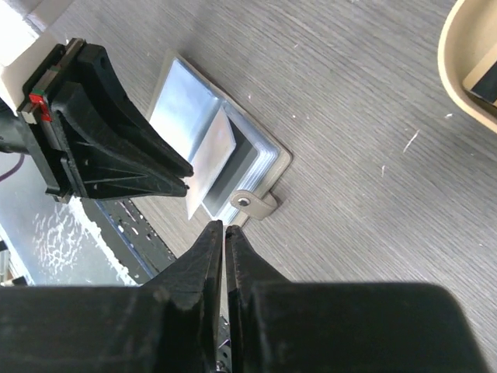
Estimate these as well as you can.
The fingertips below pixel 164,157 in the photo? Yes.
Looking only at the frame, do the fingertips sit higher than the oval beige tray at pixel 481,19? No.
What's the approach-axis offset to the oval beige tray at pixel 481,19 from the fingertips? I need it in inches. 3.7 inches.
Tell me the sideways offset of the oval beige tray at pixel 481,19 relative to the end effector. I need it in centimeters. 13.3 centimeters right.
